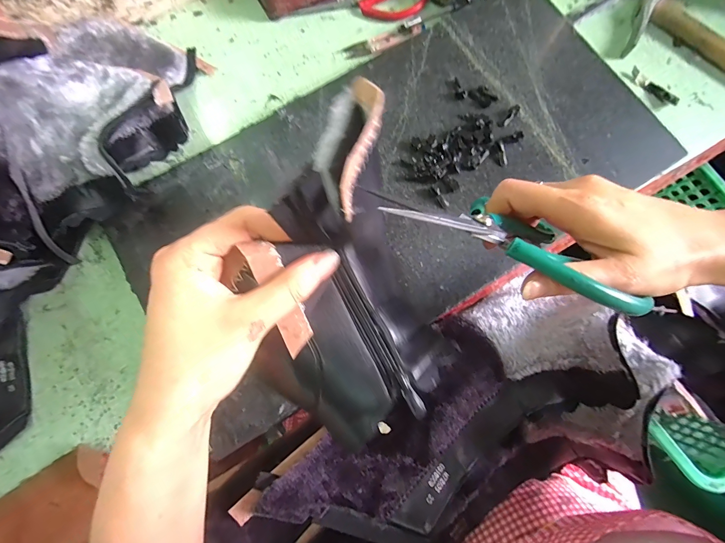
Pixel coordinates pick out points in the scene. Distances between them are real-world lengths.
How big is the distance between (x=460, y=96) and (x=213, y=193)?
0.989 feet

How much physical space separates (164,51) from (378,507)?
0.55 m

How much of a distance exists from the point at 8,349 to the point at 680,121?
797mm

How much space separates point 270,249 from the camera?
180mm

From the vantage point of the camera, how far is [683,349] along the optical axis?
1.532 ft

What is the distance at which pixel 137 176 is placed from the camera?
40.1 centimetres

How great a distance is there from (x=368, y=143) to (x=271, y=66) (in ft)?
1.12

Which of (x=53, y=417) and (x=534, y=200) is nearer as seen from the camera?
(x=534, y=200)

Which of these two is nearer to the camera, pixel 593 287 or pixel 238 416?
pixel 593 287

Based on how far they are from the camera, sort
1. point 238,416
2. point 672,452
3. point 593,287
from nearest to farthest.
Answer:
point 593,287
point 238,416
point 672,452

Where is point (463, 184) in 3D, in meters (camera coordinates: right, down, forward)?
(0.111, -0.096, 0.375)

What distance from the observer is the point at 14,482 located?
0.34 m

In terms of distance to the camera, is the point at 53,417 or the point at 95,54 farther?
the point at 95,54

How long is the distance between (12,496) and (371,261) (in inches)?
16.86

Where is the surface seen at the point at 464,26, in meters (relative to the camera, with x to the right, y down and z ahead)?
(0.124, -0.299, 0.414)

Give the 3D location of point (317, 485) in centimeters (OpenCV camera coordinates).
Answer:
(-3.8, 18.0, 28.7)

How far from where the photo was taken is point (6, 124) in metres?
0.33

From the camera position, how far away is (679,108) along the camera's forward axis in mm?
412

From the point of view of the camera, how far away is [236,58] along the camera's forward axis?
0.44 meters

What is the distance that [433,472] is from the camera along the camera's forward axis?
0.30m

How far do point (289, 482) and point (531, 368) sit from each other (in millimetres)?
244

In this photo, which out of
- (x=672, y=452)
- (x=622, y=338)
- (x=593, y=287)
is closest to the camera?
(x=593, y=287)

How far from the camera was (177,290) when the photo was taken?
165 millimetres
